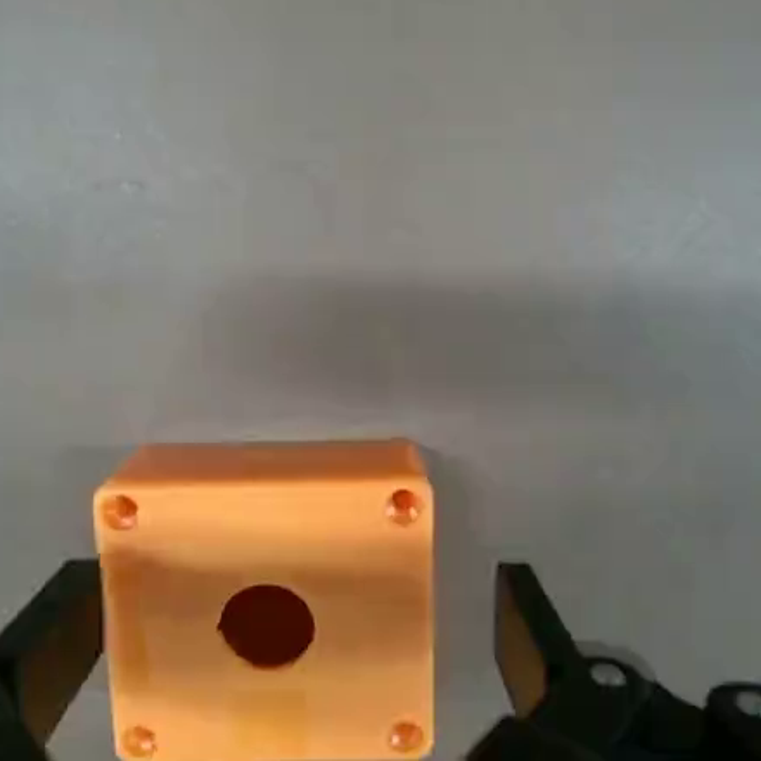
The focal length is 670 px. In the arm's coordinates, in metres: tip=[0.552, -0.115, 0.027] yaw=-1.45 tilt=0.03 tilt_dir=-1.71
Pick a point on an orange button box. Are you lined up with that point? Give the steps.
Orange button box: at (267, 597)
Going straight down, the gripper lands at: (303, 573)
Offset right in the image ≈ -0.008 m
Offset up in the image ≈ -0.005 m
Image right, in the arm's axes = (cos(yaw), sin(yaw)) = (cos(-1.45), sin(-1.45)) = (0.121, -0.993)
Image up, in the arm's axes = (-sin(yaw), cos(yaw)) = (0.993, 0.121)
Move = offset right × image right + offset up × image up = -0.008 × (0.121, -0.993) + (-0.005) × (0.993, 0.121) = (-0.006, 0.007) m
Target = tip + move = (0.552, -0.115) + (-0.006, 0.007) = (0.546, -0.108) m
Length of the move = √((-0.006)² + 0.007²) = 0.009 m
Lined up (within 0.02 m)? 0.009 < 0.02, so yes
